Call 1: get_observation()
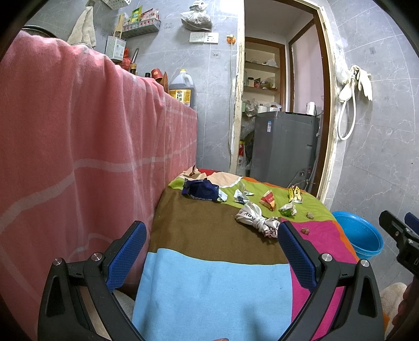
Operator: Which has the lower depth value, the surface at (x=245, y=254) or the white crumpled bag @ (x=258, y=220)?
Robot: The surface at (x=245, y=254)
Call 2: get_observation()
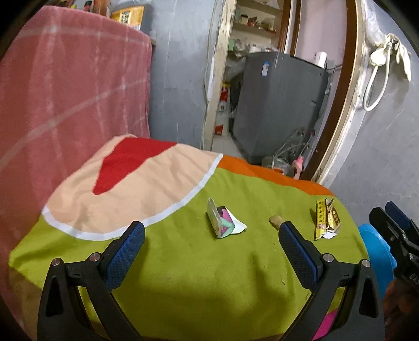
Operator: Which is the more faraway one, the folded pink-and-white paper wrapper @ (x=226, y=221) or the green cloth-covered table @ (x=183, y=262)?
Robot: The folded pink-and-white paper wrapper
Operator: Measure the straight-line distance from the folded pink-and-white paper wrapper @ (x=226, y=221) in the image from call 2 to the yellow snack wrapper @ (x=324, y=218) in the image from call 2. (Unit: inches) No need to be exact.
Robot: Approximately 6 in
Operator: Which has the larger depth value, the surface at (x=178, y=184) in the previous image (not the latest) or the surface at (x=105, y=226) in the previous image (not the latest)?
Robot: The surface at (x=178, y=184) in the previous image (not the latest)
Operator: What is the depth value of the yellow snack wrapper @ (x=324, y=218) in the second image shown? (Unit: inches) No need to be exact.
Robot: Approximately 8 in
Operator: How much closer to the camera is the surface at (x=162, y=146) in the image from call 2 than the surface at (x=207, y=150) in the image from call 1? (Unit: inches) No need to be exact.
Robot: 26 in
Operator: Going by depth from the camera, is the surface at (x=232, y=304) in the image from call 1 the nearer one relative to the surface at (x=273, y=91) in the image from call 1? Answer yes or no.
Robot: Yes
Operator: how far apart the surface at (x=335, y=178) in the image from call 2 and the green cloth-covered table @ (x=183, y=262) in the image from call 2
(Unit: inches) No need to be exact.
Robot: Approximately 42 in
